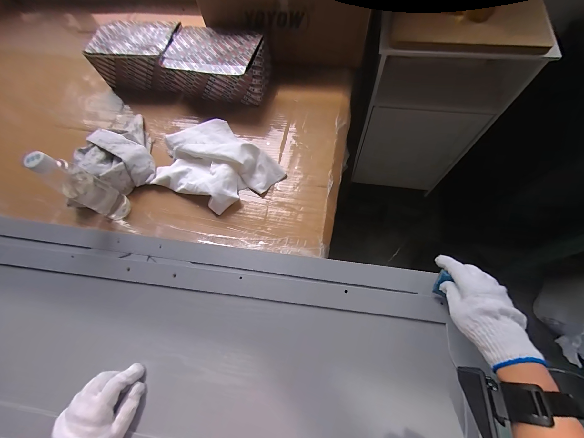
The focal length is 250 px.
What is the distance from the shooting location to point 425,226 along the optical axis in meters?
1.262

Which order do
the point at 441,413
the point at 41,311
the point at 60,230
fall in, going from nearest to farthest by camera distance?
1. the point at 441,413
2. the point at 60,230
3. the point at 41,311

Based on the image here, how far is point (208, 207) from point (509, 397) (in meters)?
0.555

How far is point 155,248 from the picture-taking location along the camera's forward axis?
0.506 meters

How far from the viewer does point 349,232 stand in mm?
1372

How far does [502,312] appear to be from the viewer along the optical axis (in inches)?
12.03

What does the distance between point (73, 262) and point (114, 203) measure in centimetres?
14.4

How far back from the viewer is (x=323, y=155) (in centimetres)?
59.1

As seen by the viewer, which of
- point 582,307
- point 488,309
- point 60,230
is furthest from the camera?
point 582,307

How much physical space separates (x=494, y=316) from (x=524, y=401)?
0.278 ft

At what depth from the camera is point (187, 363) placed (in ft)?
1.380

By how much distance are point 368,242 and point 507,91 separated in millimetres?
856

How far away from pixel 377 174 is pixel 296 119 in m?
0.731

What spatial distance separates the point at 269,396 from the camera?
0.404 meters

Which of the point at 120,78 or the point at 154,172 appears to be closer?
the point at 154,172

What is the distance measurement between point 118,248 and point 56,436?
299 mm

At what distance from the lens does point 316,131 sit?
625 millimetres

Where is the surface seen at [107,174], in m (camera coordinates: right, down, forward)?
(-0.392, -0.095, 0.522)

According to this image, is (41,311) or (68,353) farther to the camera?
(68,353)

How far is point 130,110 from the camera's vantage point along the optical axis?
76.6 centimetres

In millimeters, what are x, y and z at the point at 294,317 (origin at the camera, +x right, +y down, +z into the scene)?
(4, 183, 458)

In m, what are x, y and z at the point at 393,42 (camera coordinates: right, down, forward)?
(0.255, -0.443, 0.618)
